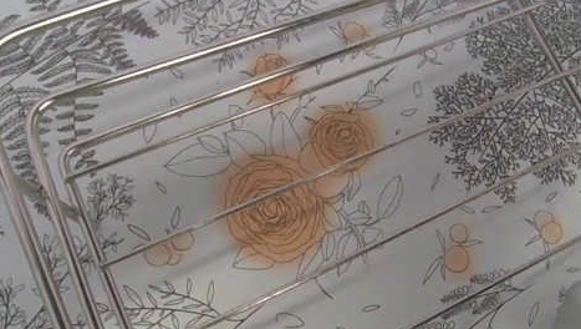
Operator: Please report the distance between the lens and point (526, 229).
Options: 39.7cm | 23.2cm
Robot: 23.2cm
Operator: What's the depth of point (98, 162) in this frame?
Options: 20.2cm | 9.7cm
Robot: 20.2cm
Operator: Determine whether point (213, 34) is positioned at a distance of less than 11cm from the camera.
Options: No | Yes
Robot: No
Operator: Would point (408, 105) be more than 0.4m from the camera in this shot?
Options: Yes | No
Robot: No
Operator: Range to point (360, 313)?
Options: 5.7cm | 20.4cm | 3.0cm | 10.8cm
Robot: 20.4cm
